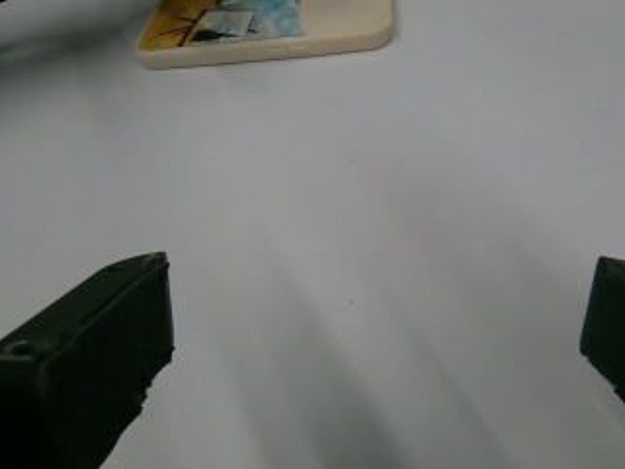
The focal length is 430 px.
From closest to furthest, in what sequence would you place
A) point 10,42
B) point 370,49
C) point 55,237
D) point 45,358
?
point 45,358 < point 55,237 < point 370,49 < point 10,42

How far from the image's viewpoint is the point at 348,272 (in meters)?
0.169

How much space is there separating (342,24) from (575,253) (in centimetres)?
19.0

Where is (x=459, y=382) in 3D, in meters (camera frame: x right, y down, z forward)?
(0.048, 0.048, 0.136)

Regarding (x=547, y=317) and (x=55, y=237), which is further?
(x=55, y=237)

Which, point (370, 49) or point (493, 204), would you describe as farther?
point (370, 49)

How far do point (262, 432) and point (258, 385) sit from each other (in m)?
0.016

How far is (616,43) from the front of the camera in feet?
0.722

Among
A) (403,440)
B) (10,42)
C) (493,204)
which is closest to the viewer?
(403,440)

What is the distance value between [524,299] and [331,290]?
7.1cm

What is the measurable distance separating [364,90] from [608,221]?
13.7 cm

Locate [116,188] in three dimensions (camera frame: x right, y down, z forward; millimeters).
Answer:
(-101, -24, 224)

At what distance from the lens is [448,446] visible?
126mm

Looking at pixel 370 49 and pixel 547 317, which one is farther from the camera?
pixel 370 49

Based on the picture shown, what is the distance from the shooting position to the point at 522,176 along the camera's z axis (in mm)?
180

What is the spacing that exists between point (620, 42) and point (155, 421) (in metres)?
0.287

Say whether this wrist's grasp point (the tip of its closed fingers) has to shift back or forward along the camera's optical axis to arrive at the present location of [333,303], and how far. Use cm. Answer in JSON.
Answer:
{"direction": "forward", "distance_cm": 5.0}

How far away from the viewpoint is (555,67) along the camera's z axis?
0.217m

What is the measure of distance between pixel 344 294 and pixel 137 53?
22.5 centimetres

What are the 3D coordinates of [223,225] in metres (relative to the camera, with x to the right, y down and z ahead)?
(-0.040, -0.004, 0.195)

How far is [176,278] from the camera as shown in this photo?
183 millimetres

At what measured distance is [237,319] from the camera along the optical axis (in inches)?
6.53

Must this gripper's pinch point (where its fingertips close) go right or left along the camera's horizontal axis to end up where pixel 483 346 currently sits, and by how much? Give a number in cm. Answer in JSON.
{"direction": "right", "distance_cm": 4.4}

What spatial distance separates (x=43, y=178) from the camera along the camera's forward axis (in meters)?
0.240

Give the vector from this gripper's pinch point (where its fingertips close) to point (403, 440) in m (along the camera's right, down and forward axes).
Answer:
(0.014, 0.057, 0.018)

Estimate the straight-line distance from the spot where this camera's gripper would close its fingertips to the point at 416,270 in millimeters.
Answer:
58

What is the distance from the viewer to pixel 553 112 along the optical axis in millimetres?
199
